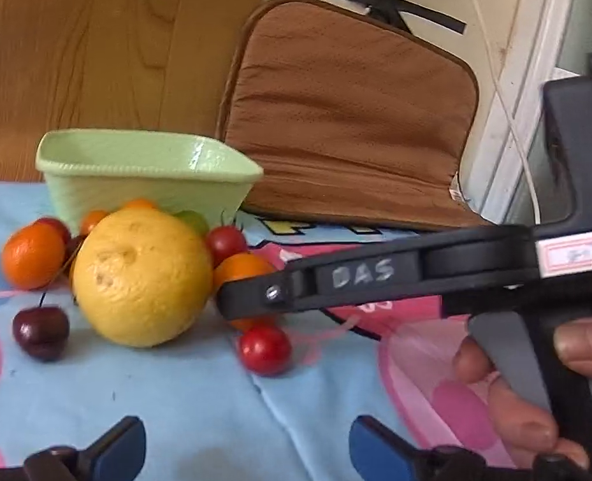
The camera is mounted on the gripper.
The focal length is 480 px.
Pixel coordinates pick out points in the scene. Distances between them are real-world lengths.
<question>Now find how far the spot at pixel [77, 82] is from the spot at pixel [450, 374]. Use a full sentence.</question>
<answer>The actual distance between the spot at pixel [450, 374] and the spot at pixel [77, 82] is close to 17.2 inches.</answer>
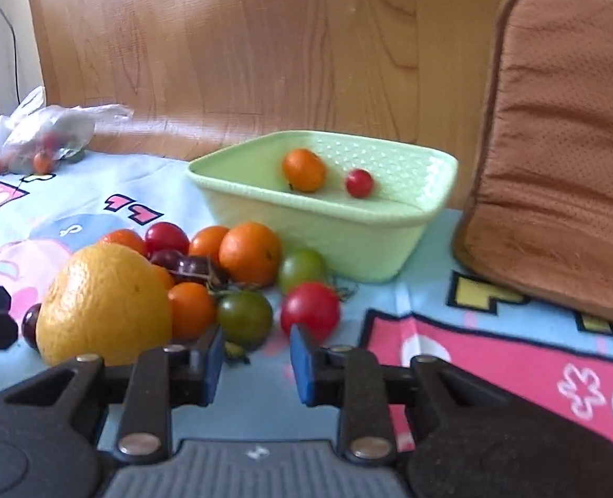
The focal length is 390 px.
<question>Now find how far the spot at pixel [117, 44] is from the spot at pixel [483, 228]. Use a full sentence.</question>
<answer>The actual distance between the spot at pixel [483, 228] and the spot at pixel [117, 44] is close to 20.6 inches.</answer>
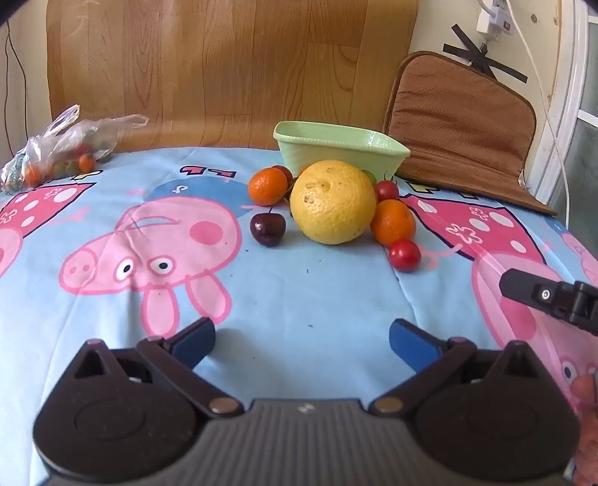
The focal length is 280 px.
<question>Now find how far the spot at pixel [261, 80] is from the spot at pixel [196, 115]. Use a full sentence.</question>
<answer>The actual distance between the spot at pixel [196, 115] and the spot at pixel [261, 80] is close to 5.4 inches.</answer>
